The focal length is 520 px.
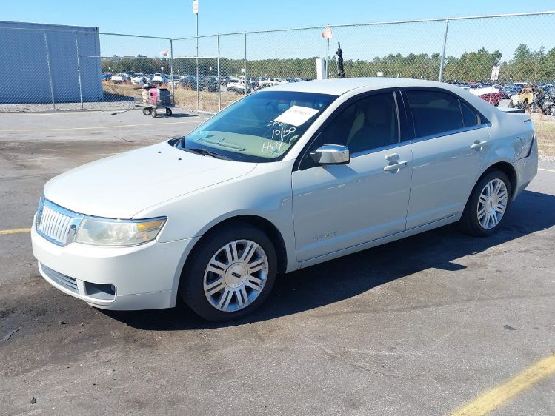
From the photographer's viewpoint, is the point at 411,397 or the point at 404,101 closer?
the point at 411,397

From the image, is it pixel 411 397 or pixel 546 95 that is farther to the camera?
pixel 546 95

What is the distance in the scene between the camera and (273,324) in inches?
146

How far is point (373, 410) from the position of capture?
2.79m

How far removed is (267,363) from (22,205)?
4713mm

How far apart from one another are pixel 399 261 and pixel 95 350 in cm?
291

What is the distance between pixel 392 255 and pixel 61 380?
10.7ft

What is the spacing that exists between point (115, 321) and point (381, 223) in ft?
7.67

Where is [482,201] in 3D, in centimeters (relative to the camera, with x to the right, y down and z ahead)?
(216, -7, 550)

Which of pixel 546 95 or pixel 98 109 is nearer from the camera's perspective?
pixel 546 95

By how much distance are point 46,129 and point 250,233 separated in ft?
42.1

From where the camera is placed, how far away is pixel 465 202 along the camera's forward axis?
5.31m

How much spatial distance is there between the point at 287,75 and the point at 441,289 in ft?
41.6

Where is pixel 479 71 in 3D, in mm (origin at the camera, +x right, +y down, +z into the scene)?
(4837, -3283, 12530)

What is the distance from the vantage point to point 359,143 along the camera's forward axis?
4.35 metres

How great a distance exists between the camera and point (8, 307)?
3835 millimetres

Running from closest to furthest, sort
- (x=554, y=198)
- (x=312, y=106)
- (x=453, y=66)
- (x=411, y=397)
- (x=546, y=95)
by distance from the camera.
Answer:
1. (x=411, y=397)
2. (x=312, y=106)
3. (x=554, y=198)
4. (x=453, y=66)
5. (x=546, y=95)

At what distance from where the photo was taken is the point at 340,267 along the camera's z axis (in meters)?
4.82

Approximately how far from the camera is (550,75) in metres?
12.3

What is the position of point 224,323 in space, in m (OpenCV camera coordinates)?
(-0.39, 0.83, 3.71)

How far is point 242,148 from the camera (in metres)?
4.22

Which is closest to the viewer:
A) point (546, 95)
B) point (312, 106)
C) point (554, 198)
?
point (312, 106)

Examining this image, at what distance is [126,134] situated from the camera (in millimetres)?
14087
